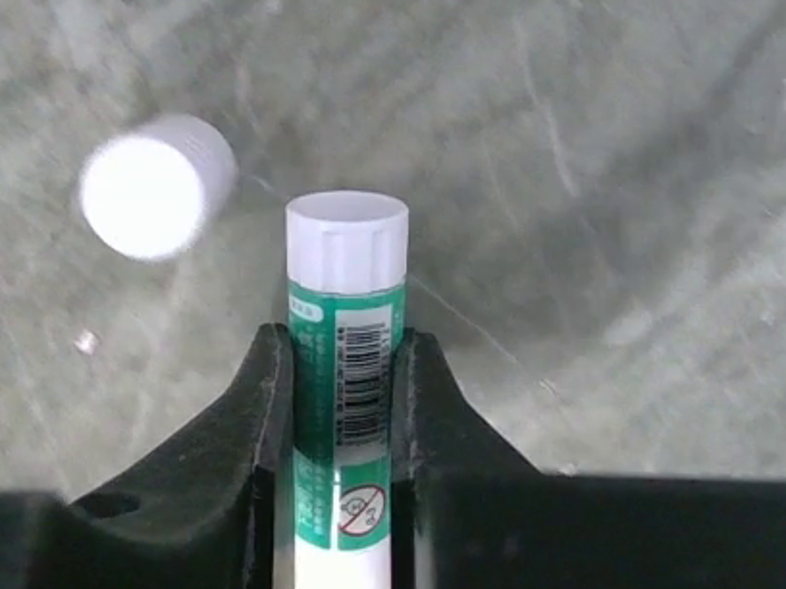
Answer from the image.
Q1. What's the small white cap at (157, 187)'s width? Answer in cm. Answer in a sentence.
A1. The estimated width of the small white cap at (157, 187) is 2.6 centimeters.

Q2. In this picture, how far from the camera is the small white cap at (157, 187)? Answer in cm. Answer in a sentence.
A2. The small white cap at (157, 187) sits 12.7 centimeters from the camera.

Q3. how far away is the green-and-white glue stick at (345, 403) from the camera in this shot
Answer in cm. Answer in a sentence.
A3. The distance from the camera to the green-and-white glue stick at (345, 403) is 13.7 centimeters.

